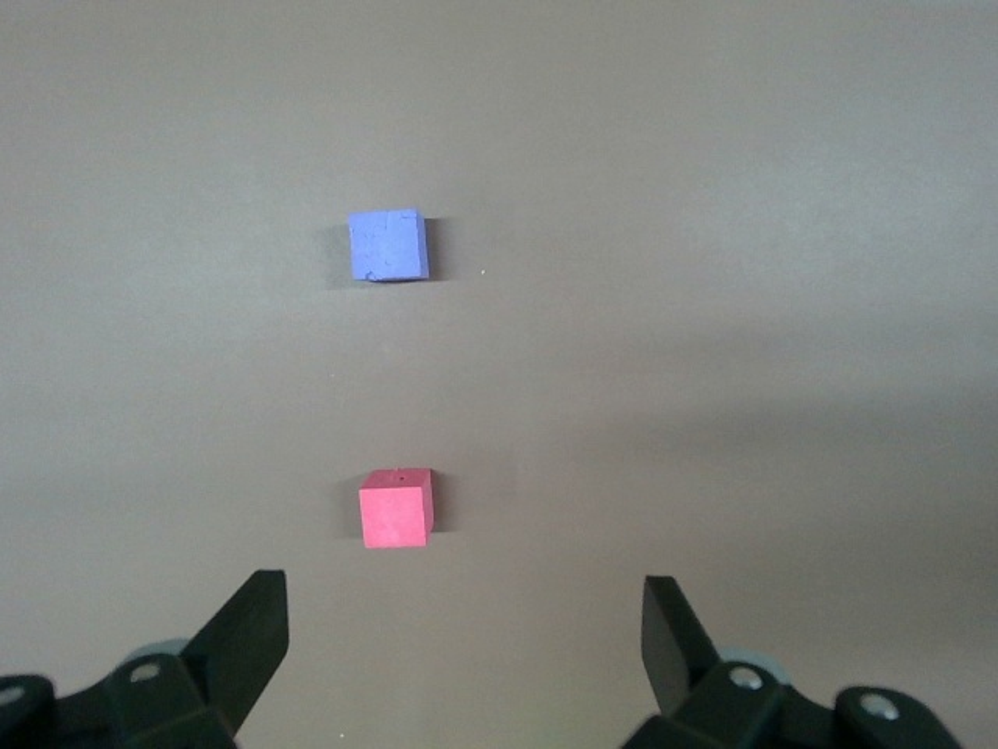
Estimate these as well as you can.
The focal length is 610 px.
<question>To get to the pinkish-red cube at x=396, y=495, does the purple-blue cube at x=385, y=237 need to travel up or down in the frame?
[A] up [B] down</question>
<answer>B</answer>
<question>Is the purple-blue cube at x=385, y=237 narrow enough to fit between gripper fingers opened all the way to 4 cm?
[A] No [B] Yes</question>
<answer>A</answer>
